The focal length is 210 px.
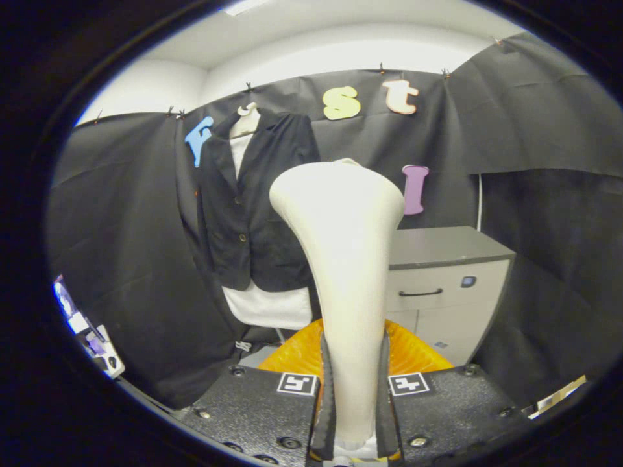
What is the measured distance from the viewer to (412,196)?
986mm

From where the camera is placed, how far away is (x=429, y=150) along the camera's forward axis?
888 mm

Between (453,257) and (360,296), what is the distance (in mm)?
443

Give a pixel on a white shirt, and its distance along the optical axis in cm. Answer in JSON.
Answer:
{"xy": [271, 305], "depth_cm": 67.0}

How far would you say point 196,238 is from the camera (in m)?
1.211

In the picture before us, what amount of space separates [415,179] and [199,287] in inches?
60.52

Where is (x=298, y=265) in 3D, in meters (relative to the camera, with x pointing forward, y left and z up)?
(0.619, 0.042, -0.109)

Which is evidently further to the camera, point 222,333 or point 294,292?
point 222,333

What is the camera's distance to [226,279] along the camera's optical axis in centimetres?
67.8

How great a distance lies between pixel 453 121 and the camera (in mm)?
781

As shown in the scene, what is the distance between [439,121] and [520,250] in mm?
874

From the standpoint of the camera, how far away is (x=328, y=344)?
10.4cm

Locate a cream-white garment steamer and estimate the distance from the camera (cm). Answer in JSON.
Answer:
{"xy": [344, 259], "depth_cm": 11.4}

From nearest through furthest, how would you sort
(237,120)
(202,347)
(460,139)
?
(237,120) → (460,139) → (202,347)

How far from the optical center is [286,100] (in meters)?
0.960

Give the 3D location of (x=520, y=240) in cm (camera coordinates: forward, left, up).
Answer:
(55.5, -88.4, -3.5)

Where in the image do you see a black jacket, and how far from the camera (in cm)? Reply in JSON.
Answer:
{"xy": [248, 207], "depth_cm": 59.4}

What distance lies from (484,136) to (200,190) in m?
1.180

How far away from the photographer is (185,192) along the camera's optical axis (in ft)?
3.895

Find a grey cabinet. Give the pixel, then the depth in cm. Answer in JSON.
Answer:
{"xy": [450, 292], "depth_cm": 42.2}

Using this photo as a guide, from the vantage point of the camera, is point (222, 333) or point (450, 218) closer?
point (450, 218)
